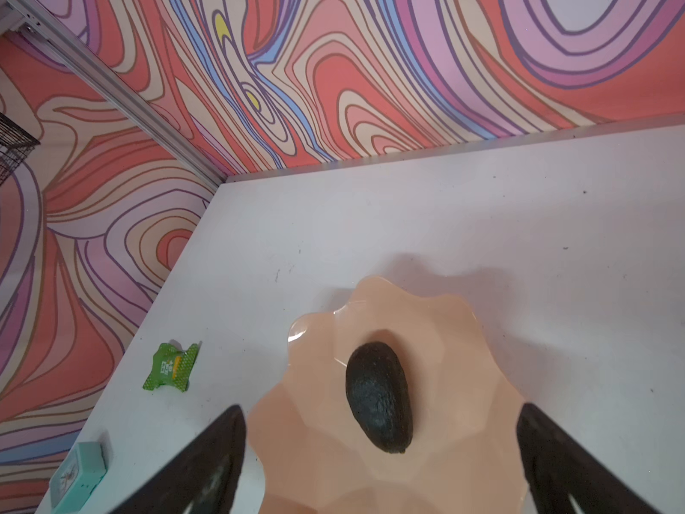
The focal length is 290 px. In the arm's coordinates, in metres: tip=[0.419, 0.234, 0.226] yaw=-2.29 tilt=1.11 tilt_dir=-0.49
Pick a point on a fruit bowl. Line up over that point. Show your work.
Fruit bowl: at (457, 472)
Where the gripper would land: (471, 446)
Gap right in the picture ~ -0.015 m
Gap up in the picture ~ -0.016 m
Picture right, in the arm's axes = (cos(yaw), sin(yaw)) = (cos(-2.29), sin(-2.29)) = (-0.659, -0.752)
Picture up, in the arm's axes = (-sin(yaw), cos(yaw)) = (0.752, -0.659)
Move = gap right * picture right + gap up * picture up = -0.015 * (-0.659, -0.752) + (-0.016) * (0.752, -0.659) = (-0.002, 0.022) m
Target = tip + move = (0.419, 0.234) + (-0.002, 0.022) = (0.417, 0.256) m
Distance to move = sqrt((-0.002)**2 + 0.022**2) = 0.022 m
Already lined up (within 0.02 m)? 0.022 >= 0.02, so no
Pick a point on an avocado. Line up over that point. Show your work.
Avocado: at (374, 377)
Where the gripper would land: (471, 446)
Gap right in the picture ~ -0.073 m
Gap up in the picture ~ 0.052 m
Picture right, in the arm's axes = (cos(yaw), sin(yaw)) = (cos(-2.29), sin(-2.29)) = (-0.659, -0.752)
Picture up, in the arm's axes = (-sin(yaw), cos(yaw)) = (0.752, -0.659)
Move = gap right * picture right + gap up * picture up = -0.073 * (-0.659, -0.752) + 0.052 * (0.752, -0.659) = (0.087, 0.021) m
Target = tip + move = (0.419, 0.234) + (0.087, 0.021) = (0.506, 0.255) m
Distance to move = sqrt(0.087**2 + 0.021**2) = 0.089 m
Already lined up (within 0.02 m)? 0.089 >= 0.02, so no
